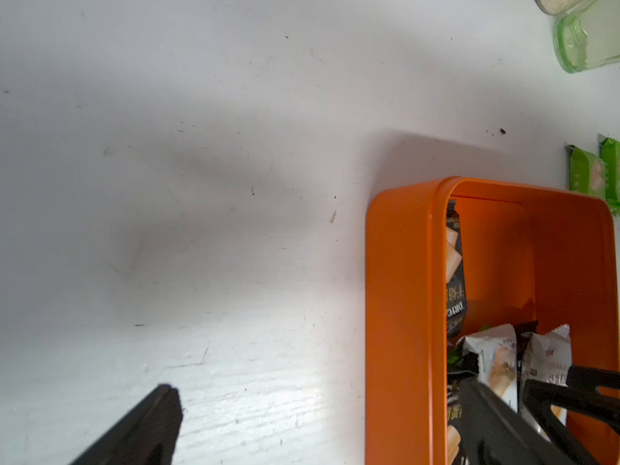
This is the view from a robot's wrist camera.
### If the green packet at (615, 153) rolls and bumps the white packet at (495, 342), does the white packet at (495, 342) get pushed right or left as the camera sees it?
left

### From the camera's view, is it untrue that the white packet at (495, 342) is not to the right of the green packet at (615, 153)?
no

